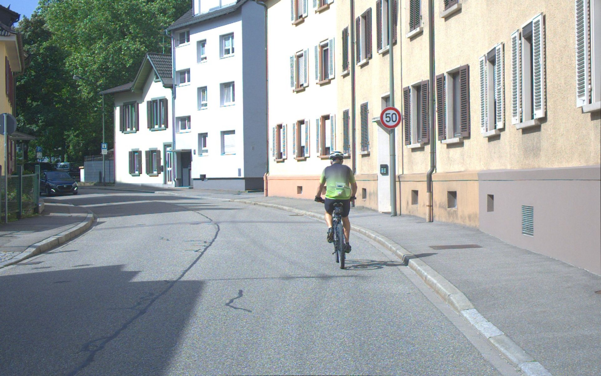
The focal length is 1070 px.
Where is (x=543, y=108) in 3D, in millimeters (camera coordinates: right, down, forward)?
(3933, -1213, 17227)

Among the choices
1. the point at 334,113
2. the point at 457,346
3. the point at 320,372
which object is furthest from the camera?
the point at 334,113

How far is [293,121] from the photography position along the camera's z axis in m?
47.4

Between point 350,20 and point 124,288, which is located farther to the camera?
point 350,20

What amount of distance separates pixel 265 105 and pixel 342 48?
21.6 m

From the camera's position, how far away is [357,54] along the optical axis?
123 feet

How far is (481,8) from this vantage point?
878 inches

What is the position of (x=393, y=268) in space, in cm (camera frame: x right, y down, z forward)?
(149, 131, 1678)

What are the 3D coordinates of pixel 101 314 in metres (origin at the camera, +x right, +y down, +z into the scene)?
(-2.10, 1.38, 11.49)

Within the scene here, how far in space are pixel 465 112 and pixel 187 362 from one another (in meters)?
16.8

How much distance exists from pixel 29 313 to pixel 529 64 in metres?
9.29

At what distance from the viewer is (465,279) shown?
13696mm

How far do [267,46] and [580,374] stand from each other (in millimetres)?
54425

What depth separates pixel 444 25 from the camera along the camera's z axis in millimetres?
25398

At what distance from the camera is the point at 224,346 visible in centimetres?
929

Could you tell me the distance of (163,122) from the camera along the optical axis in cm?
7152

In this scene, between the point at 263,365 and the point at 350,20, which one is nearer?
the point at 263,365

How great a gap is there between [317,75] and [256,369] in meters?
35.7

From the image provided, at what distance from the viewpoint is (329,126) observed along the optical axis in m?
41.9

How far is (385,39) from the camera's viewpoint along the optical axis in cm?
3249

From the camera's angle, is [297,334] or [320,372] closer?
[320,372]

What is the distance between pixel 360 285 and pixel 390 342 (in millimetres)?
4567

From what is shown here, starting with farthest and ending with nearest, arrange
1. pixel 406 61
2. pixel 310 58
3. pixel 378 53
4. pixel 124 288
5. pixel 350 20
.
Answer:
pixel 310 58 > pixel 350 20 > pixel 378 53 > pixel 406 61 > pixel 124 288
